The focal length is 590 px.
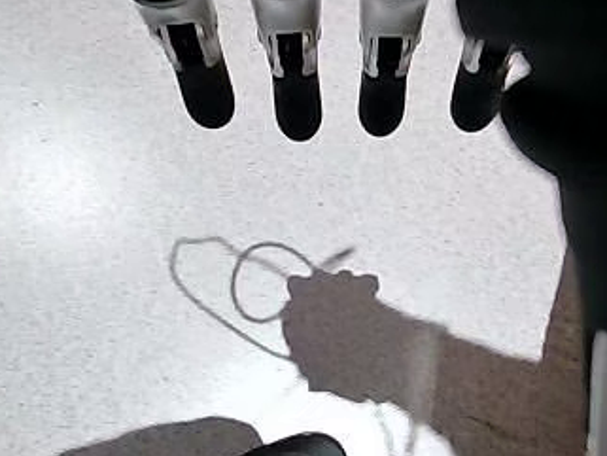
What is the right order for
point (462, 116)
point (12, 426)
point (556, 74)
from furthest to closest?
point (12, 426)
point (462, 116)
point (556, 74)

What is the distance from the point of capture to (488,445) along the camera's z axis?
0.498 m

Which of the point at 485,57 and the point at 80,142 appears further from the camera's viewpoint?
the point at 80,142

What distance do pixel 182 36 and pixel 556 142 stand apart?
0.340 ft

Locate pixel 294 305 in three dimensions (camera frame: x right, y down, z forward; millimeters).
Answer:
(-8, 71, 528)

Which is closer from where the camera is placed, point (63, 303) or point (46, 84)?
point (63, 303)

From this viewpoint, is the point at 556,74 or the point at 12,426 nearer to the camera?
the point at 556,74

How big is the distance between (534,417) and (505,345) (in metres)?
0.066

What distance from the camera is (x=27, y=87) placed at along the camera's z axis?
0.580 metres

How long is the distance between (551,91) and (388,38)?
0.354 feet

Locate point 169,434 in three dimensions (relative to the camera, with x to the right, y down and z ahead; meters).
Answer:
(-0.115, 0.177, 0.491)

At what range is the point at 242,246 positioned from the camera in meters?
0.542

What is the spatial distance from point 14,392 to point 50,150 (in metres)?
0.222

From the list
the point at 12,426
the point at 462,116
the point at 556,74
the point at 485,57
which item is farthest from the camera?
the point at 12,426

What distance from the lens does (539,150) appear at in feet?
0.225

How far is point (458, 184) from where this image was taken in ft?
1.859

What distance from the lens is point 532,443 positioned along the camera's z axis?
1.638ft

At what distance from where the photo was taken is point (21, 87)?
1.902 feet

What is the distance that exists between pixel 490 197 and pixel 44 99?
1.419 ft

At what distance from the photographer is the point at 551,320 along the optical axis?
1.739 feet

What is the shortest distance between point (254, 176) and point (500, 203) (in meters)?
0.233

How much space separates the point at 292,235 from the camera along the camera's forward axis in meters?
0.547

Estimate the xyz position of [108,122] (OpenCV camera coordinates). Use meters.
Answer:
(-0.184, -0.099, 0.573)
